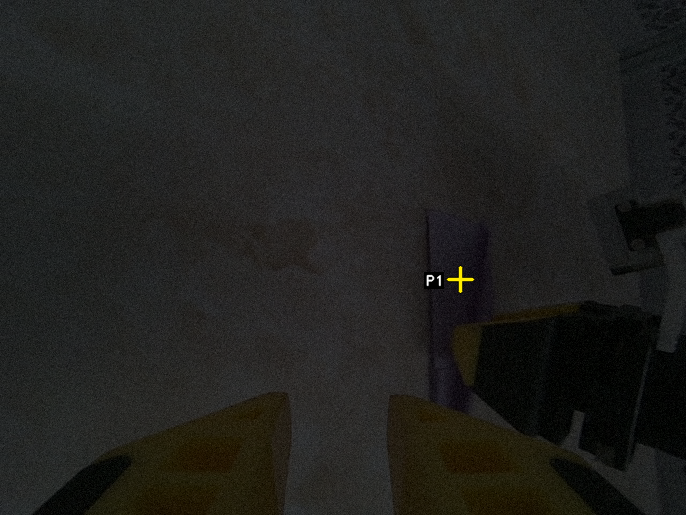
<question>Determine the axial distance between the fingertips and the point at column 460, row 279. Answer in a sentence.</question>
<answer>The along-axis distance from the fingertips to the point at column 460, row 279 works out to 19.3 centimeters.</answer>
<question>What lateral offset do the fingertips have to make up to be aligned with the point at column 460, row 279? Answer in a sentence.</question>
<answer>Lining my fingers up with the point at column 460, row 279 takes a sideways move of 8.5 centimeters right.</answer>
